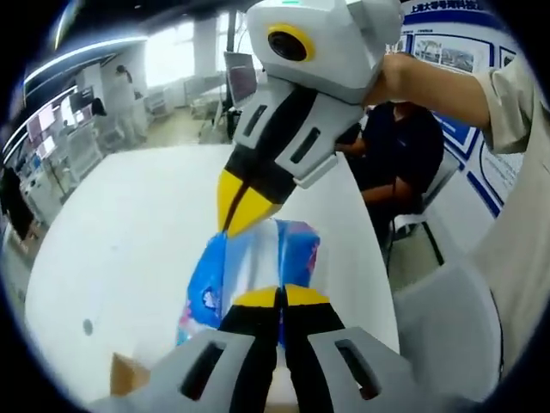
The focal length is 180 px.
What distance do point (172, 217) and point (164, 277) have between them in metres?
0.15

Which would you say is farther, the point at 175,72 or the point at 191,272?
the point at 175,72

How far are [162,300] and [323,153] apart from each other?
32.7cm

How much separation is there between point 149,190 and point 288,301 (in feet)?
1.72

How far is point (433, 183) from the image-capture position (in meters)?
0.68

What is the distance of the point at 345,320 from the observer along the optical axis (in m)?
0.23

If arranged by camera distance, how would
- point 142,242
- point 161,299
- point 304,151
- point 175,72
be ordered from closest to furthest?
point 304,151 → point 161,299 → point 142,242 → point 175,72

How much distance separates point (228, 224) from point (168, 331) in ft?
0.79

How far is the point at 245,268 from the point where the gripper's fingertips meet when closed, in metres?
0.03

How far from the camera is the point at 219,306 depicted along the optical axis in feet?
0.36

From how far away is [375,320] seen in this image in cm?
22.9

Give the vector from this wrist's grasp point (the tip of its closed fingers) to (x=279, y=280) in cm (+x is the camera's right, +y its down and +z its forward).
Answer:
(0.1, 0.4, 0.0)

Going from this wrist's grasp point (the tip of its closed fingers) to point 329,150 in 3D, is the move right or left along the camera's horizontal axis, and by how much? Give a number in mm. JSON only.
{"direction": "right", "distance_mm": 32}

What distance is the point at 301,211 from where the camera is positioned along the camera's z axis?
0.40 meters

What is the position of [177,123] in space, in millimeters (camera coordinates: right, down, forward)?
(-2132, -1660, 2995)

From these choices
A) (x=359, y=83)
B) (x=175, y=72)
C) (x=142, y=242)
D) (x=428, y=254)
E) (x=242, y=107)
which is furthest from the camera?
(x=175, y=72)

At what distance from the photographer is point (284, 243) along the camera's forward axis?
12.9 cm

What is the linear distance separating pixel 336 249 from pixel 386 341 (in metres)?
0.21

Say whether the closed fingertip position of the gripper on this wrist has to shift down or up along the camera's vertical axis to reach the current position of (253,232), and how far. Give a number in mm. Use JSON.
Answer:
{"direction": "up", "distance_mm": 29}

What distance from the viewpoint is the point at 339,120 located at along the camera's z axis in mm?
101

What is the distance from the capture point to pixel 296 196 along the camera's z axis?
0.44m

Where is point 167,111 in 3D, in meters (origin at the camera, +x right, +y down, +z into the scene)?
(-2.778, -2.259, 3.322)

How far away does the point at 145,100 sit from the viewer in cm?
264.6

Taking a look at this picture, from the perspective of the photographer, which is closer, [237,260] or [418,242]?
[237,260]

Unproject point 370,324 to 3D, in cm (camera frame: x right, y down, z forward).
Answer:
(14.7, 19.8, 22.5)

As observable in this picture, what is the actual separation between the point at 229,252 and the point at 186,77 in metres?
4.97

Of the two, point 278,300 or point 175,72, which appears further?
point 175,72
